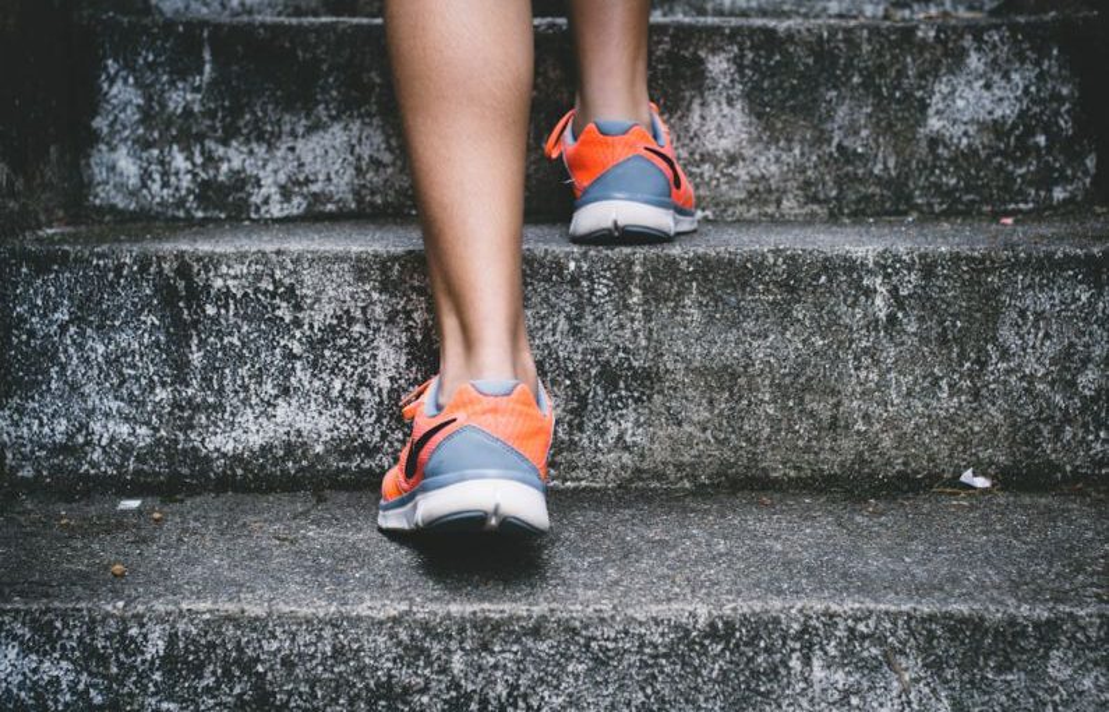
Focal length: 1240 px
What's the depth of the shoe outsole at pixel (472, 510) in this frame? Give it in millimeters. 709 millimeters
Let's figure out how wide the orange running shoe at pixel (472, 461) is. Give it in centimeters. 10.3 centimeters
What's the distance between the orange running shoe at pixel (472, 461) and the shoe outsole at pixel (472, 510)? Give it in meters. 0.028 meters
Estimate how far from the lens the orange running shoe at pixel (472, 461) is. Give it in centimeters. 71.5 centimeters
